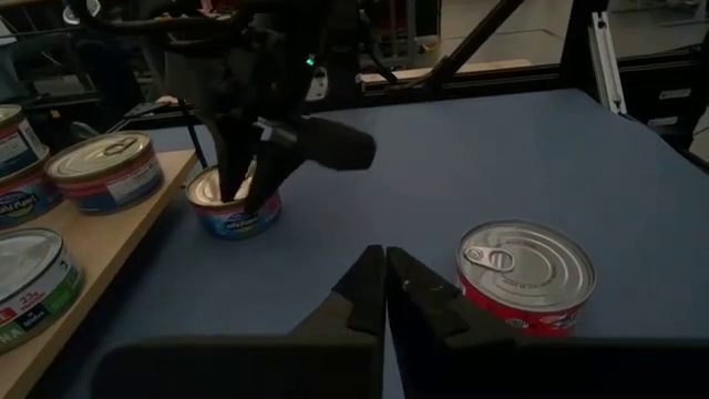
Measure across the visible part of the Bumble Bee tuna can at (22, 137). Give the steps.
True size ≈ 4.9 cm
Edges: (22, 112), (22, 169)
Size in the image = 169 - 112 = 57 px
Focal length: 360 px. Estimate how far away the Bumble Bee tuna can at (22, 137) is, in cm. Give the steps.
Distance = focal length × true size / size in the image = 360 × 4.9 / 57 = 30.9 cm
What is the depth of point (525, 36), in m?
3.755
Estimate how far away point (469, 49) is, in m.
0.540
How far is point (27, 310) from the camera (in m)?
0.207
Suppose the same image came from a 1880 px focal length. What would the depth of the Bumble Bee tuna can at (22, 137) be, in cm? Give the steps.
Distance = focal length × true size / size in the image = 1880 × 4.9 / 57 = 161.6 cm
